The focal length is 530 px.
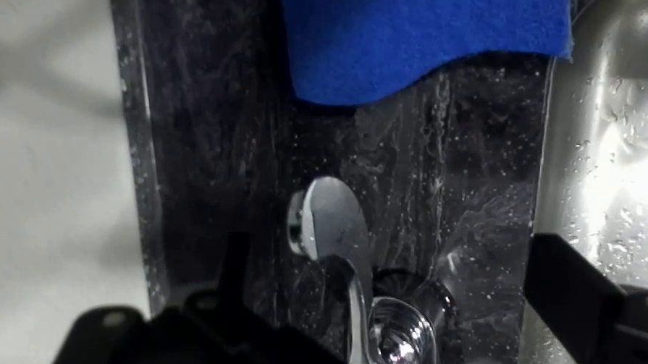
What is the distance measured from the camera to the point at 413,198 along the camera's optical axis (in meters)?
0.262

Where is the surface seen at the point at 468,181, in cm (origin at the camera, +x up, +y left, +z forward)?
(0.0, -6.6, 24.8)

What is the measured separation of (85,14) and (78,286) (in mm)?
91

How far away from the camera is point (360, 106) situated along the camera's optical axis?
0.850ft

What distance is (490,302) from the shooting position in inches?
10.28

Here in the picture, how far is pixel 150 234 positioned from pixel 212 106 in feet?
0.187

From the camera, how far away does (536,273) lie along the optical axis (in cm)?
15.9

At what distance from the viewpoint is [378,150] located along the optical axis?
0.262 meters

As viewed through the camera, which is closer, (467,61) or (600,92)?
(467,61)

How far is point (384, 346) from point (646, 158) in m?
0.213

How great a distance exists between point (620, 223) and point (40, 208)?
342mm

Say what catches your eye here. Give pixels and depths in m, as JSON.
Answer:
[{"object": "blue cloth", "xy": [421, 11], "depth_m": 0.214}]

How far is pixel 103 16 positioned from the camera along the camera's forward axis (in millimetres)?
172

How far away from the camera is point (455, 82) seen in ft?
0.780

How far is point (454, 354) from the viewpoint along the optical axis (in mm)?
276

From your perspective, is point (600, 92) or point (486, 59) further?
point (600, 92)

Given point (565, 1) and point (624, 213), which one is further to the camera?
point (624, 213)

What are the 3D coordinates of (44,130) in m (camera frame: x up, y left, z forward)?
(0.016, 0.085, 0.157)
